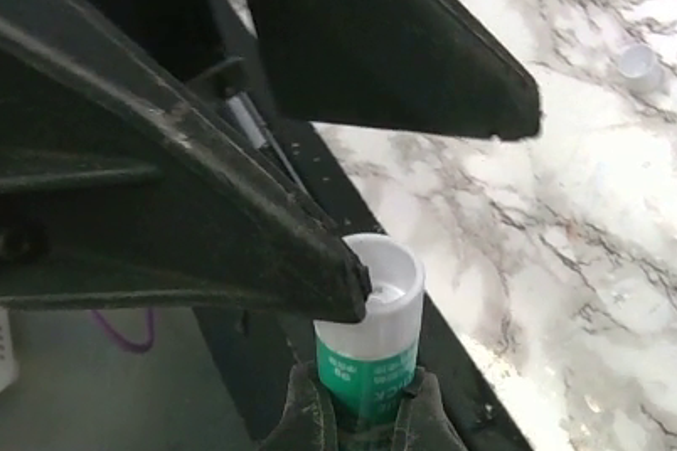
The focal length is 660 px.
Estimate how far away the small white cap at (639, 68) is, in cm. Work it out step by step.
True size ≈ 2.8 cm
Opposite edges: (630, 48), (652, 93)
Size in the image = √((652 - 630)² + (93 - 48)²) = 50 px
Depth = focal length × true size / size in the image = 660 × 2.8 / 50 = 37.0 cm
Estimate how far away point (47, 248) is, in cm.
12.4
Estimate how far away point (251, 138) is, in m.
0.525
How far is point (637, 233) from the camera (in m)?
0.359
